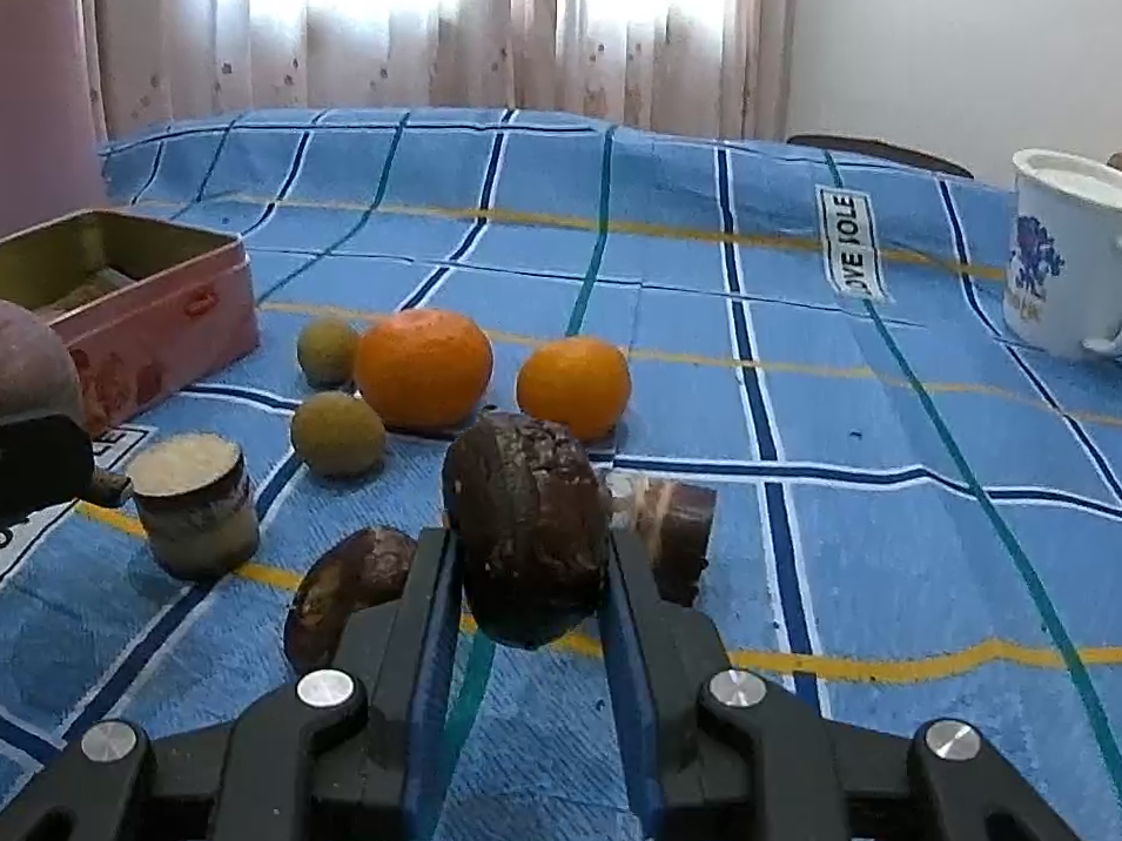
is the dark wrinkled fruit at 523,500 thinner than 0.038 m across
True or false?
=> true
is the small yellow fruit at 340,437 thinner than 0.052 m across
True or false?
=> true
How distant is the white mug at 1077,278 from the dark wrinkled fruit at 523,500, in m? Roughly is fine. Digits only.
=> 0.35
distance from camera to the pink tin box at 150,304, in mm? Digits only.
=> 245
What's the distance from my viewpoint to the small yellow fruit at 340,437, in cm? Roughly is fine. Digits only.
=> 21
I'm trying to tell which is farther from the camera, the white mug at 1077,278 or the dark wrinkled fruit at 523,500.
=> white mug
